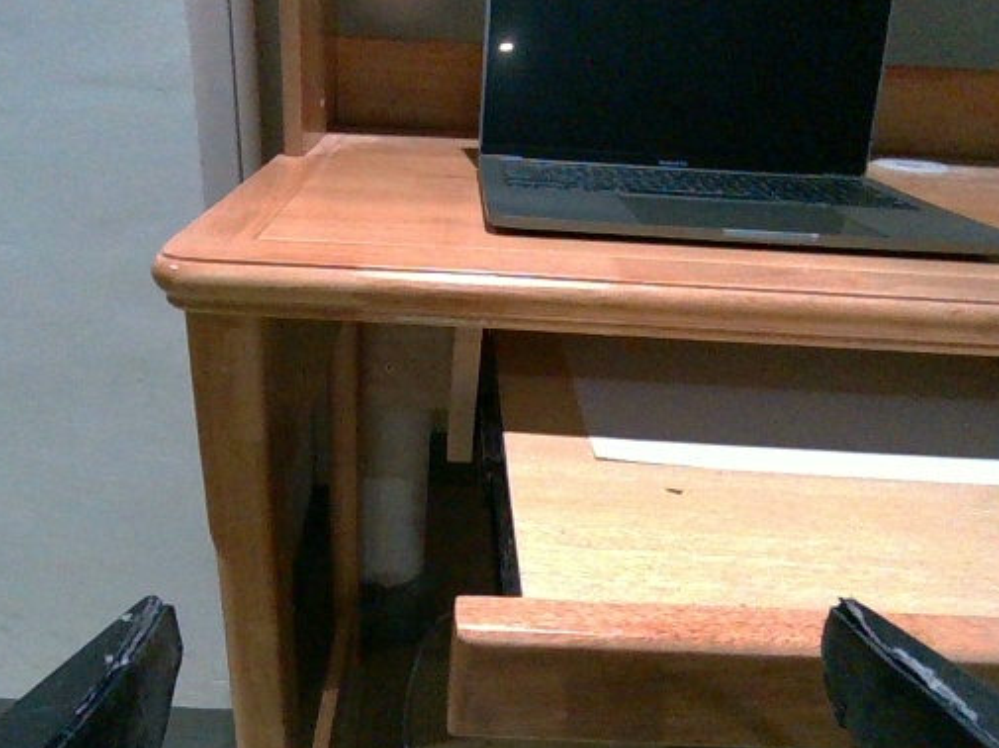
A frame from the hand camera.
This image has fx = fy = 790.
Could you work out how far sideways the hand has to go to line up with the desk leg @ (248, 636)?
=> Around 4.9 inches to the left.
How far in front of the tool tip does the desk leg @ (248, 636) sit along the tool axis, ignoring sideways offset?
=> About 11.6 inches, forward only.
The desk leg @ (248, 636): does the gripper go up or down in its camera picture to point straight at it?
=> Direction: down.
